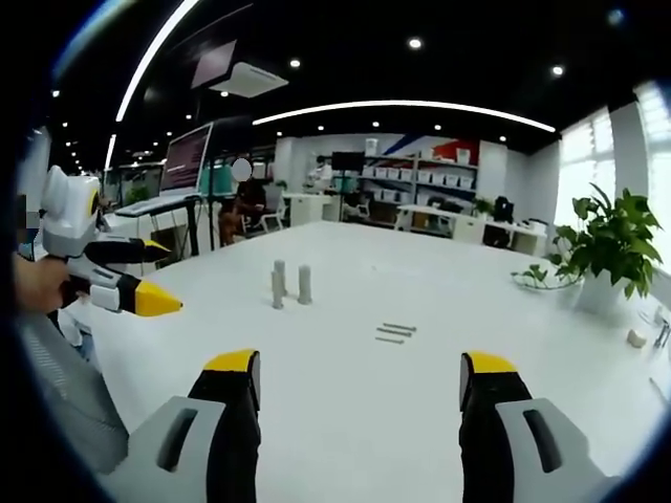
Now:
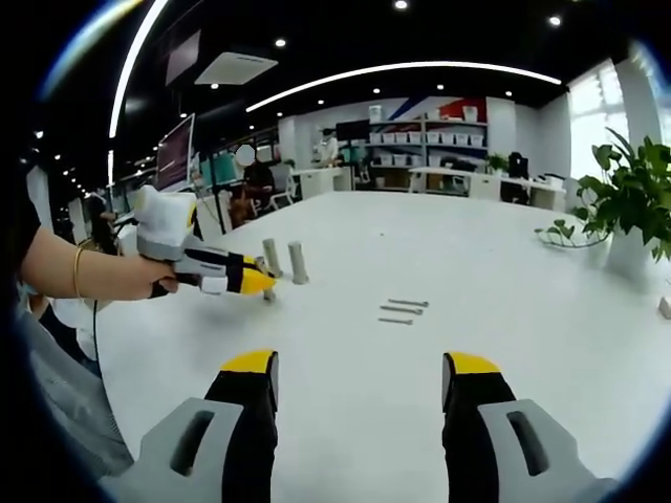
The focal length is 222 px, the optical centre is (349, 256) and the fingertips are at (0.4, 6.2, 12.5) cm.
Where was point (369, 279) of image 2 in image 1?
[365, 305]
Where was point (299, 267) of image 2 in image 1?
[305, 289]
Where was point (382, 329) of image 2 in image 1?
[376, 348]
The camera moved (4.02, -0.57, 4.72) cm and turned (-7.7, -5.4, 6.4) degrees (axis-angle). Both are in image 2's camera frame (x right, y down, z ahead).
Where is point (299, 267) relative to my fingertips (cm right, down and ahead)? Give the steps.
Same point in image 1: (305, 289)
Lens distortion: small
Corrected for the turn = (305, 289) rotated by (7.7, 5.4, -6.4) degrees = (329, 262)
Disparity in x = 329 - 299 = 30 px
Pixels from centre = 329 - 349 = -20 px
Depth = (focal length × move right - pixels from centre × move ahead) / disparity = (222 × 4.02 - (-20) × 4.72) / 30 = (892.44 - (-94.4)) / 30 = 986.84 / 30 = 32.9 cm
Right of the camera ≈ -7.6 cm
Down from the camera ≈ 1.8 cm
Offset = (right, down, depth) - fingertips = (-7.6, 1.8, 32.9) - (0.4, 6.2, 12.5) = (-8.0, -4.4, 20.4) cm
If I closed now, would that point be between the fingertips? no
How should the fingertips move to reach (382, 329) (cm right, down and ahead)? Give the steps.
Same point in image 1: (376, 348)
Lens distortion: too large to triangulate
Depth by eye ≈ 23.9 cm
Right of the camera ≈ 3.7 cm
Down from the camera ≈ 8.2 cm
Offset = (right, down, depth) - fingertips = (3.7, 8.2, 23.9) - (0.4, 6.2, 12.5) = (3.3, 2.0, 11.4) cm
If I closed now, would that point be between the fingertips? no
